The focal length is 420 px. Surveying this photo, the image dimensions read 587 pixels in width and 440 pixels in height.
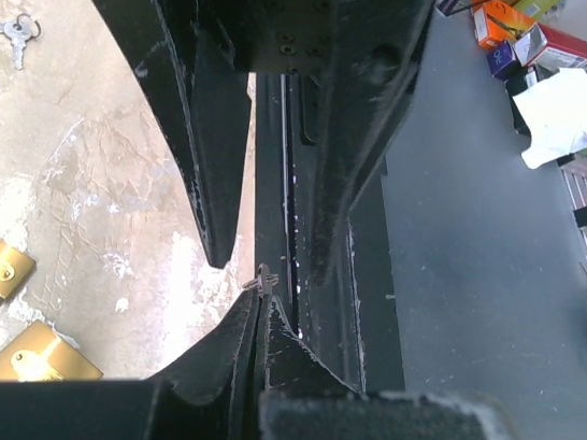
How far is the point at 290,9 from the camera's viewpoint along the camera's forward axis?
12.5 centimetres

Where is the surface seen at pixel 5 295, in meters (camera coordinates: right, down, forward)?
(-0.187, 0.049, 0.264)

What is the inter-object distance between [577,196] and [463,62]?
30.1cm

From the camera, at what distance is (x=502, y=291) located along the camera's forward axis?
1.705ft

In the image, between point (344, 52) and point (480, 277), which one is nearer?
point (344, 52)

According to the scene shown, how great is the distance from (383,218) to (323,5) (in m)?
0.356

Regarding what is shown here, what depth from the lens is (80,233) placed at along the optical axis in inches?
12.19

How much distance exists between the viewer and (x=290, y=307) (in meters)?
0.374

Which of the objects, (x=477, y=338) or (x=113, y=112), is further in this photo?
(x=477, y=338)

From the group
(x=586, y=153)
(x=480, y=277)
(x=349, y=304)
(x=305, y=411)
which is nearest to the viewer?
(x=305, y=411)

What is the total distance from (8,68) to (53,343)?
0.225 meters

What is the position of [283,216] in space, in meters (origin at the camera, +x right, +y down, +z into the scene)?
(-0.010, -0.003, 0.408)

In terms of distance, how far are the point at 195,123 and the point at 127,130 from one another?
27.1 centimetres

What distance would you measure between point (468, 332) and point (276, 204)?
257 millimetres

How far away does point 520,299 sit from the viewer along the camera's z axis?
0.532 metres

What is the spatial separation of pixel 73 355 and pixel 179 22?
0.238 metres

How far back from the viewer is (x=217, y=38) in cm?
13.1

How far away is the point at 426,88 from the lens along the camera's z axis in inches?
23.64

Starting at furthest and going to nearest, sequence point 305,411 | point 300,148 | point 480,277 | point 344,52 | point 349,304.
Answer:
point 480,277 > point 300,148 > point 349,304 > point 344,52 > point 305,411

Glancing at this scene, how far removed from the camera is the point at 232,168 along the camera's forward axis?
154 mm

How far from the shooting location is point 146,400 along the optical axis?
3.4 centimetres

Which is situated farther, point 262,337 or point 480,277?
point 480,277

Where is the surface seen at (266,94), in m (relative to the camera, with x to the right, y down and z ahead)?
(-0.030, -0.136, 0.458)
